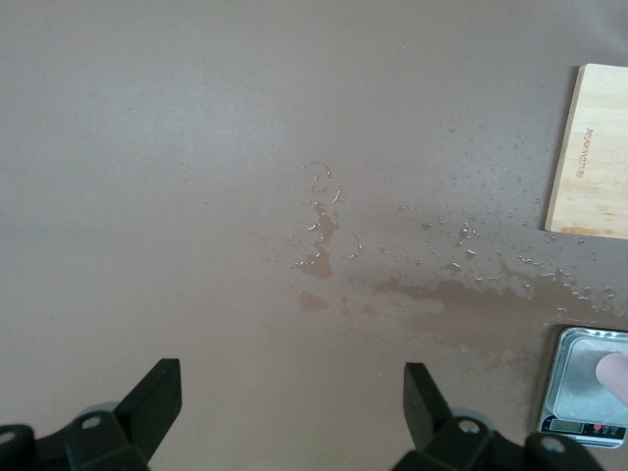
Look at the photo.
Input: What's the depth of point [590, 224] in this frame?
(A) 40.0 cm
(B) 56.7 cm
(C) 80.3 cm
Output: B
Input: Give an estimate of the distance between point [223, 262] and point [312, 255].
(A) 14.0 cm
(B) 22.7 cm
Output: A
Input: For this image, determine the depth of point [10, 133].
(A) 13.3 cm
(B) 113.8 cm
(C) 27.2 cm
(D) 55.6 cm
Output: D
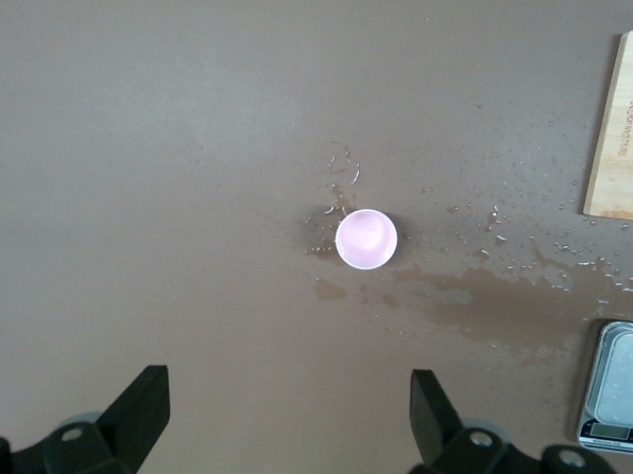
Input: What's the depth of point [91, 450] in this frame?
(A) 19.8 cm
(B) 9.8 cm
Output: B
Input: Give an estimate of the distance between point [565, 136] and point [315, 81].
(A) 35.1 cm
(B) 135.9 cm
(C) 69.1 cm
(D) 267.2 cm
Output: A
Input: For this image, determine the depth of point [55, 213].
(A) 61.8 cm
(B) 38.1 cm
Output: A
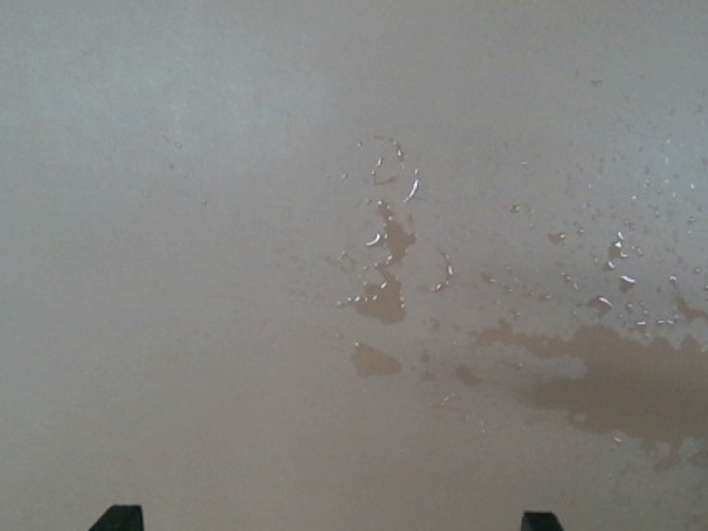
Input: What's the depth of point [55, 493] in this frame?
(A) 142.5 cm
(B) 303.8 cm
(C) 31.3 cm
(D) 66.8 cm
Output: D
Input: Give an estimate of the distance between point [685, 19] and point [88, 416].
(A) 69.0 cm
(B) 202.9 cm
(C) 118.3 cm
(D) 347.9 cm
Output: A
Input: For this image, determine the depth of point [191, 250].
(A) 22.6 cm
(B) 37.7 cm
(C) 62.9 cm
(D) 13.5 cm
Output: C
